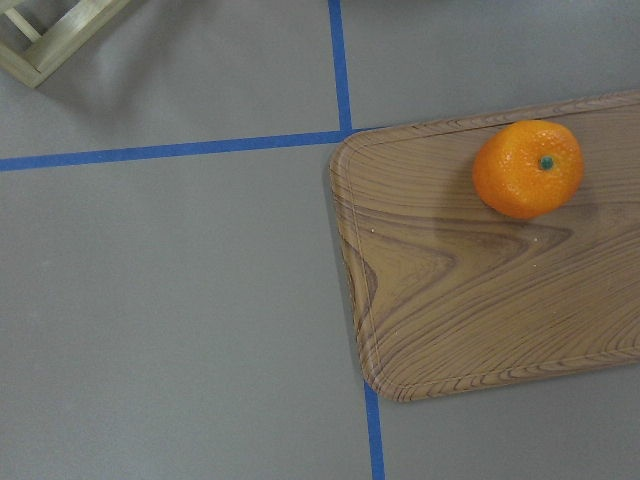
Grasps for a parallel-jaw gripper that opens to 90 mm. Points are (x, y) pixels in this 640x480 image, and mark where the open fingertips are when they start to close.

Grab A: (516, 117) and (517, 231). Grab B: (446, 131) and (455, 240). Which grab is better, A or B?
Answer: A

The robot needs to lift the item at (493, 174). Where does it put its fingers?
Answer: [[492, 119], [547, 225]]

